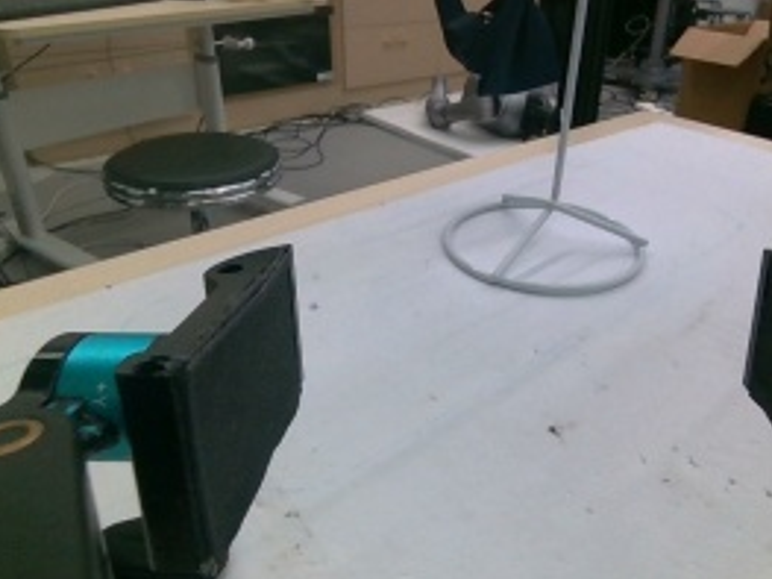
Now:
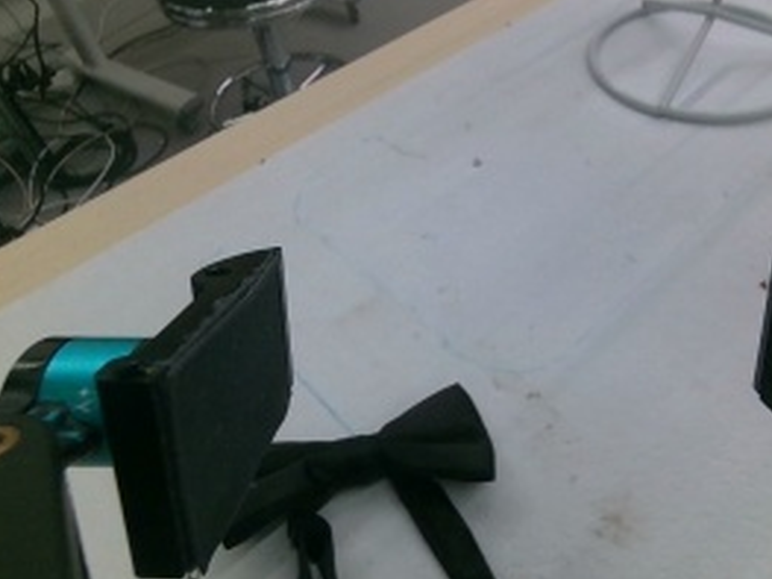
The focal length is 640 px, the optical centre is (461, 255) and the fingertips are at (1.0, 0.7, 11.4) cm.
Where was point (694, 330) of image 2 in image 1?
[476, 465]
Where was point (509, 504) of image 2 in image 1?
out of view
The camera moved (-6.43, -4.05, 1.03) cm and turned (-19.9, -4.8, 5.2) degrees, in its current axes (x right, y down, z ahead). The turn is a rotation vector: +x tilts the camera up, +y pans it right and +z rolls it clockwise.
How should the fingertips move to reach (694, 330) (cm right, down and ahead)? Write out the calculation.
Match in image 1: (476, 465)
Lens distortion: small
Without the rotation = (476, 465) rotated by (19.9, 4.8, -5.2) degrees = (537, 232)
Parallax in x = 537 − 694 = -157 px
Pixels from centre = 537 − 461 = 76 px
Depth = (focal length × move right − pixels from centre × move ahead) ÷ parallax = (640 × (-6.43) − 76 × 1.03) ÷ (-157) = (-4115.2 − 78.28) ÷ (-157) = -4193.48 ÷ (-157) = 26.7 cm
Right of the camera = (x − centre x) × depth ÷ focal length = (694 − 461) × 26.7 ÷ 640 = 9.7 cm
Down from the camera = (y − centre y) × depth ÷ focal length = (330 − 255) × 26.7 ÷ 640 = 3.1 cm
From the fingertips = (right, down, depth) − fingertips = (9.7, 3.1, 26.7) − (1.0, 0.7, 11.4) = (8.7, 2.4, 15.3) cm
Between the fingers? no
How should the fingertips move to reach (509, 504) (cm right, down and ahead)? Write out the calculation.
Match in image 1: out of view, so can't triangulate
Depth by eye ≈ 22.1 cm
Right of the camera = (x − centre x) × depth ÷ focal length = (509 − 461) × 22.1 ÷ 640 = 1.7 cm
Down from the camera = (y − centre y) × depth ÷ focal length = (504 − 255) × 22.1 ÷ 640 = 8.6 cm
From the fingertips = (right, down, depth) − fingertips = (1.7, 8.6, 22.1) − (1.0, 0.7, 11.4) = (0.7, 7.9, 10.7) cm
Between the fingers? no
